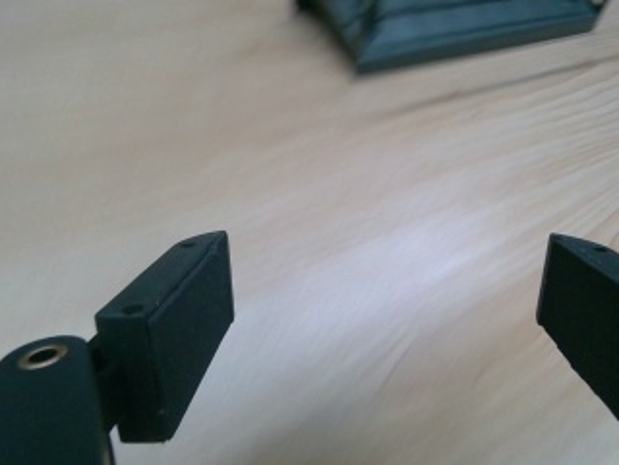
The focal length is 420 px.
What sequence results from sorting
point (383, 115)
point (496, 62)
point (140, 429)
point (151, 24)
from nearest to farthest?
point (140, 429)
point (383, 115)
point (151, 24)
point (496, 62)

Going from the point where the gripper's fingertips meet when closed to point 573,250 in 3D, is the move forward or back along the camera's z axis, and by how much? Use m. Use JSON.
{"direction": "back", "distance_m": 0.029}

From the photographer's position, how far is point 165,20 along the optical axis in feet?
0.780

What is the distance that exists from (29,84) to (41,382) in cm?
18.2

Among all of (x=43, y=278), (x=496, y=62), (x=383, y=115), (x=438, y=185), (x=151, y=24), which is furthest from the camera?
(x=496, y=62)

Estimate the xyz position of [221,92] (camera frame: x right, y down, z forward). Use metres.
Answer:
(-0.042, -0.068, 0.206)

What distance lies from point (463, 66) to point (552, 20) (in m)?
0.106

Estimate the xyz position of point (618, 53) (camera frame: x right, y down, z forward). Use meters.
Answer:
(0.225, -0.131, 0.285)

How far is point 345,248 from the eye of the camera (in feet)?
0.525

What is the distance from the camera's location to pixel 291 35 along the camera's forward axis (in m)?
0.244

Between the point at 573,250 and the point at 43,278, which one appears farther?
the point at 43,278

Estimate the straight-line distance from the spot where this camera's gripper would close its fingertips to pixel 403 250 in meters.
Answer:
0.052

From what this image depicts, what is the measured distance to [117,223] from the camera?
0.514ft

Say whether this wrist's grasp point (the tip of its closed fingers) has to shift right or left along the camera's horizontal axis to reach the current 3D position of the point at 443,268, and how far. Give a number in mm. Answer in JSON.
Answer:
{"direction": "right", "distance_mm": 32}

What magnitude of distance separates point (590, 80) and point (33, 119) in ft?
1.016

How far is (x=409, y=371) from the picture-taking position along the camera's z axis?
134 mm

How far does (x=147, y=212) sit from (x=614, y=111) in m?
0.265

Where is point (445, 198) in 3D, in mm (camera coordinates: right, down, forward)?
(60, -15, 181)

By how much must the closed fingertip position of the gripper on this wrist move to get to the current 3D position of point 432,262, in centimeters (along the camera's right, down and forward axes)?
(2.8, 0.4, 4.8)

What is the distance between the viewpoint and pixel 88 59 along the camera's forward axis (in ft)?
0.688

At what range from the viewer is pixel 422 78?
234 millimetres

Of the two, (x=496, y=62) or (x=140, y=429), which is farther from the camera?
(x=496, y=62)

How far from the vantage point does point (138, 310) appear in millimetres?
70

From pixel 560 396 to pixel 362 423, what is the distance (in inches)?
2.70

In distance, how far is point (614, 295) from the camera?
7.1cm

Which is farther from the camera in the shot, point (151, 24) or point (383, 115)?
point (151, 24)

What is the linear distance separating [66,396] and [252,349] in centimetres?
8.1
